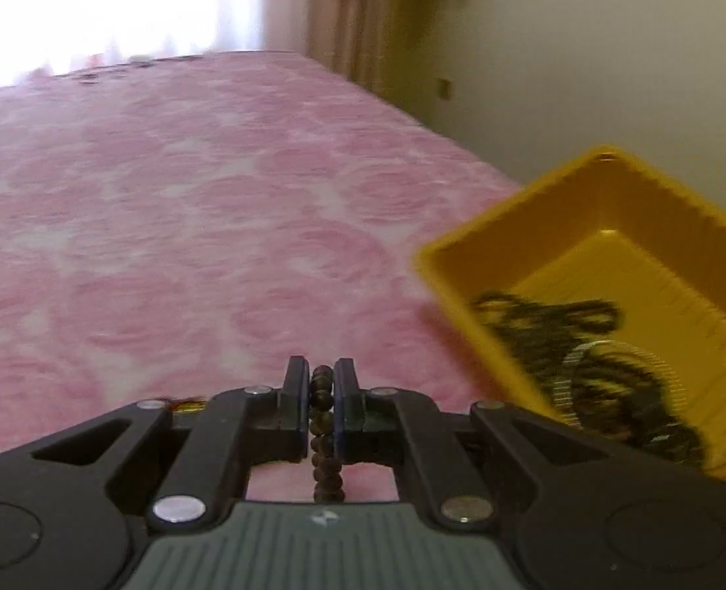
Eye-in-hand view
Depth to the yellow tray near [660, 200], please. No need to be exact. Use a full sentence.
The yellow tray near [660, 200] appears at a camera distance of 323 millimetres.
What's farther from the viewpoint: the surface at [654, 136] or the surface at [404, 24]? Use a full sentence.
As for the surface at [654, 136] and the surface at [404, 24], the farther away is the surface at [404, 24].
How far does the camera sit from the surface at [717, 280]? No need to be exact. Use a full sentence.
Measured from the camera, the surface at [717, 280] is 291 millimetres away.
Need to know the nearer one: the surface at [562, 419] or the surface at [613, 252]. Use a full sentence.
Of the surface at [562, 419] and the surface at [613, 252], the camera is closer to the surface at [562, 419].
